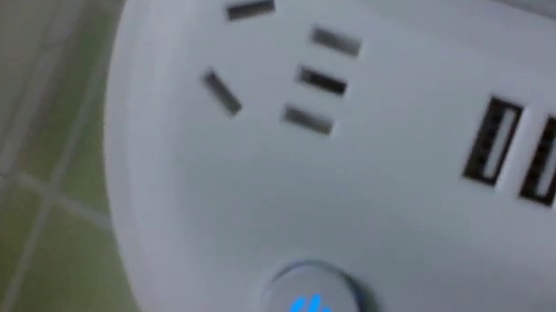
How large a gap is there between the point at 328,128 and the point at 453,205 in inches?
0.87

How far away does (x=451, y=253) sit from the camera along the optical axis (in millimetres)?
125

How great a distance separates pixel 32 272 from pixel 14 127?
0.097 feet

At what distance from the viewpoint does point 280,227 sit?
5.17 inches

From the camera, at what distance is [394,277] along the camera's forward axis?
0.419 feet

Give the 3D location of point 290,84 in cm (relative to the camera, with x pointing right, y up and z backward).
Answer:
(0.2, 1.1, -12.9)

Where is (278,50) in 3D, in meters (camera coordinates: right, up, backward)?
(0.000, 0.016, -0.129)

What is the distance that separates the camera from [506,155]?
0.402 feet

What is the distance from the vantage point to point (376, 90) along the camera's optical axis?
126 mm

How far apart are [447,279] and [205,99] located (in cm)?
4.6

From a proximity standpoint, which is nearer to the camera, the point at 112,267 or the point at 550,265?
the point at 550,265

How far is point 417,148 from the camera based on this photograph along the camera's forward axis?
0.125 meters

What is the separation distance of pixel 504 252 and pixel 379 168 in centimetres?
2.2

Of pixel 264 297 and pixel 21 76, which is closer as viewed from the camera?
pixel 264 297

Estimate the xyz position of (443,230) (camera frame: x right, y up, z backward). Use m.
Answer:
(0.025, -0.011, -0.125)

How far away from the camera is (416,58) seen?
12.4 centimetres

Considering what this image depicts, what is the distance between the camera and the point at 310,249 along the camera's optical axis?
130mm

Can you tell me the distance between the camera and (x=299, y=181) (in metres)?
0.130

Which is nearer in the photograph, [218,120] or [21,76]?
[218,120]

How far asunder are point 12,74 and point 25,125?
0.034 feet
